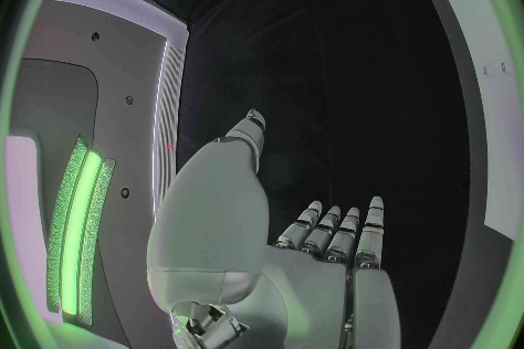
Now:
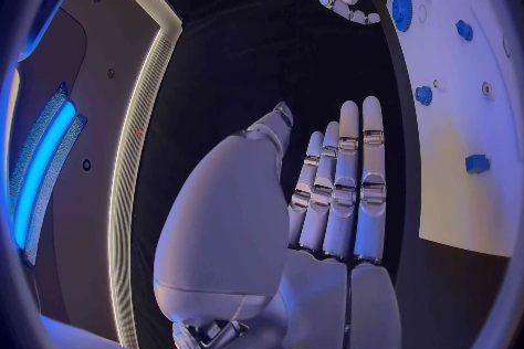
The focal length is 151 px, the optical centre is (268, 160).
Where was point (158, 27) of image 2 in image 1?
[164, 38]
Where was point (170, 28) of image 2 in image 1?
[176, 35]
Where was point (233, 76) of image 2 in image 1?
[253, 64]
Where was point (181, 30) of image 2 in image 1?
[188, 33]
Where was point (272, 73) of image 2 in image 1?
[294, 49]
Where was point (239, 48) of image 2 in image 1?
[252, 32]
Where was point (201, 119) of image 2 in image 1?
[229, 117]
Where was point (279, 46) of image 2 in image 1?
[295, 18]
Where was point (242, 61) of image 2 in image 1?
[259, 45]
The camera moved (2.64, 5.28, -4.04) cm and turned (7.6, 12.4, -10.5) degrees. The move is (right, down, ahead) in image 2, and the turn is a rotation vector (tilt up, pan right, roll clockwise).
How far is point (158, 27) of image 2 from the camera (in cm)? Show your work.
Match in image 1: (164, 38)
Lens distortion: too large to triangulate
Depth by eye ~ 112.3 cm
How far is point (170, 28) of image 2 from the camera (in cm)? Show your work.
Match in image 1: (176, 35)
Lens distortion: too large to triangulate
Depth by eye ~ 121.6 cm
